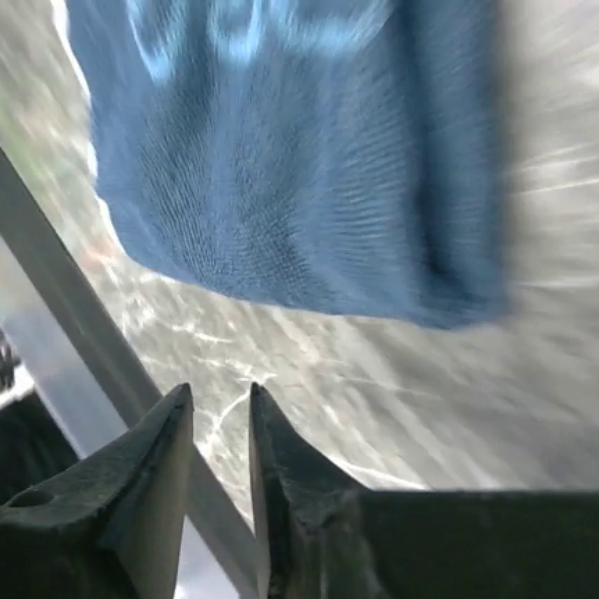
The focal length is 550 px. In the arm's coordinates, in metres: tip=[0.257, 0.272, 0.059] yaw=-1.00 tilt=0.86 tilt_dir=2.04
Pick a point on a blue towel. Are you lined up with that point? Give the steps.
Blue towel: at (235, 139)
Spot straight below the gripper: (335, 320)
Offset right in the picture ≈ -0.023 m
Offset up in the picture ≈ 0.057 m
Picture right, in the arm's axes = (cos(yaw), sin(yaw)) = (cos(-1.00), sin(-1.00)) = (0.540, -0.841)
Picture up, in the arm's axes = (-sin(yaw), cos(yaw)) = (0.841, 0.540)
Move = offset right · picture right + offset up · picture up = -0.023 · (0.540, -0.841) + 0.057 · (0.841, 0.540) = (0.036, 0.050) m
Target = tip + move = (0.257, 0.272) + (0.036, 0.050) = (0.293, 0.322) m
Distance to move = √(0.036² + 0.050²) = 0.062 m
Lined up (within 0.02 m)? 0.062 ≥ 0.02, so no
